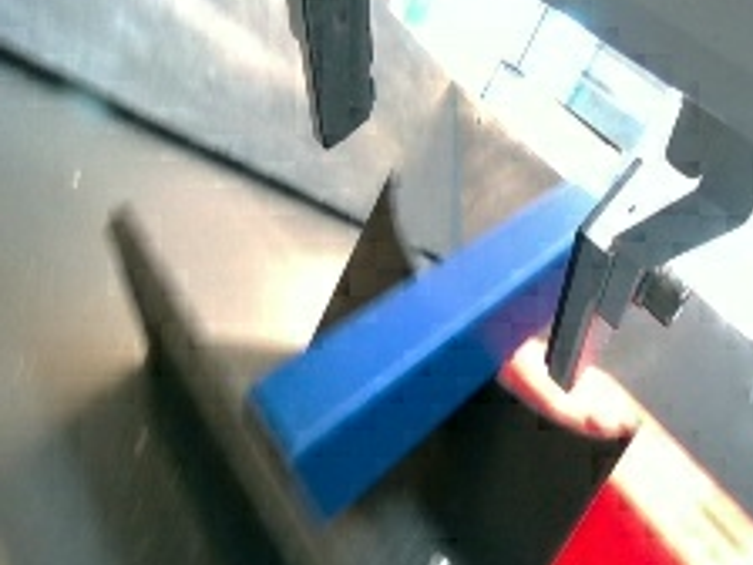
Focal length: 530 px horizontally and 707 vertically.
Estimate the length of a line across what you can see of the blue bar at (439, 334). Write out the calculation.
Physical span ≈ 3.9 cm
Edges: (403, 285), (478, 389)
Span in pixels = √((478 - 403)² + (389 - 285)²) = 128 px
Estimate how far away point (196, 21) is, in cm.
34.5
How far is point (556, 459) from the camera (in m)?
0.17
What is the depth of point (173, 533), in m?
0.13
